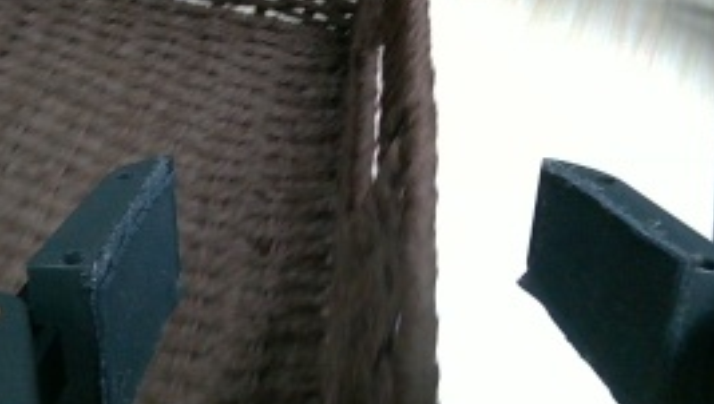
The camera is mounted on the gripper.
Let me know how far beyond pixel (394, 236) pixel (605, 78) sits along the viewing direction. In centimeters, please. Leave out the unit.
23.3
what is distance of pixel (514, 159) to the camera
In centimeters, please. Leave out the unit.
32.7
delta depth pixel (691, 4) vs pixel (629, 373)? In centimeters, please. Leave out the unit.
35.9
